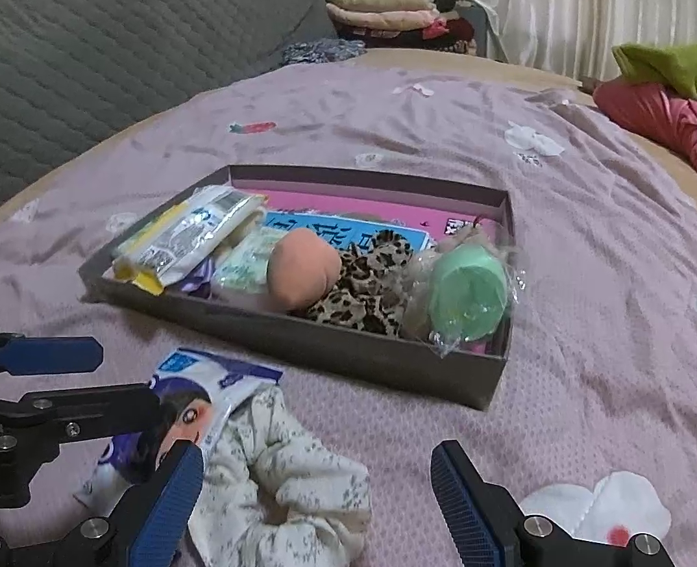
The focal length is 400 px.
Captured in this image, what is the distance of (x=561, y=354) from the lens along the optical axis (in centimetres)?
22.1

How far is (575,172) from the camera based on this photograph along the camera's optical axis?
1.440 ft

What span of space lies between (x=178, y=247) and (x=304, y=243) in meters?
0.087

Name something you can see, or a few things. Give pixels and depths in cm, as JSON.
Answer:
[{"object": "leopard scrunchie", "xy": [366, 286], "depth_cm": 22.3}, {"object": "cream floral scrunchie", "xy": [282, 513], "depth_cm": 14.3}, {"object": "grey headboard", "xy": [36, 58], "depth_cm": 49.6}, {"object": "shallow dark box", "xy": [328, 344], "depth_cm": 20.2}]

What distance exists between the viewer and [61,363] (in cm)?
16.1

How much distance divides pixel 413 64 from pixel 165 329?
1230 mm

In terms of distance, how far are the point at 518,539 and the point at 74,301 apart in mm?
329

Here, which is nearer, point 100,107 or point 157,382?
point 157,382

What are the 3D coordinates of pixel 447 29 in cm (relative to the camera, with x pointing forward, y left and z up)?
(160.2, -48.4, 122.8)

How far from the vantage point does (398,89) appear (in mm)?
721

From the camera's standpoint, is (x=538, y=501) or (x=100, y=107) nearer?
(x=538, y=501)

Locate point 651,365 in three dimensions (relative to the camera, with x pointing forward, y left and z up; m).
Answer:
(0.209, -0.206, -0.046)

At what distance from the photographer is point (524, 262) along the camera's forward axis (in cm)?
29.6

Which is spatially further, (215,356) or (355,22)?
(355,22)

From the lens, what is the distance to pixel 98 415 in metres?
0.109

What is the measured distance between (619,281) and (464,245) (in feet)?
0.602

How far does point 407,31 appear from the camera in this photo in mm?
1575

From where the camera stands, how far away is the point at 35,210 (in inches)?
15.98
